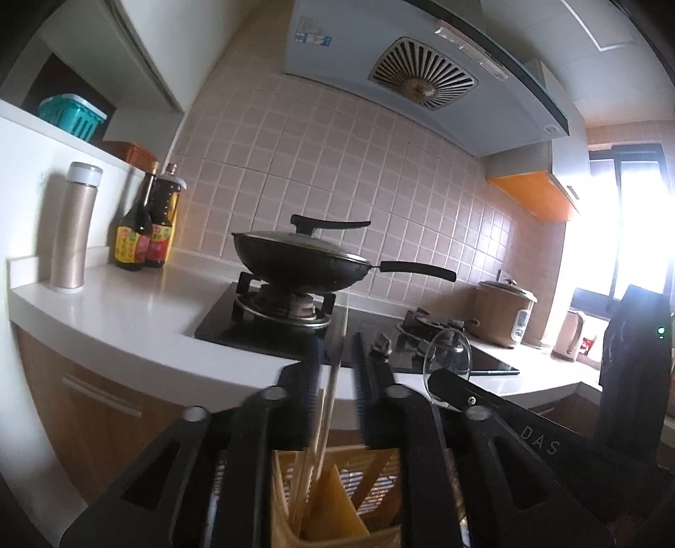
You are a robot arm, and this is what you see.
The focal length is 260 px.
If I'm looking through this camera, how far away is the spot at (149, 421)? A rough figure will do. Roughly 23 cm.
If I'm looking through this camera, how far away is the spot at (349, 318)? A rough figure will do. Roughly 67 cm.
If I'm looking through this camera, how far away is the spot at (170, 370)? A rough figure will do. Roughly 22 cm.
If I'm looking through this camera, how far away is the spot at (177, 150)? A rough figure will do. Roughly 66 cm.
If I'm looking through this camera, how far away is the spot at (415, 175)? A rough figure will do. Roughly 89 cm.
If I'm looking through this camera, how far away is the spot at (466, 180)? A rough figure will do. Roughly 96 cm.
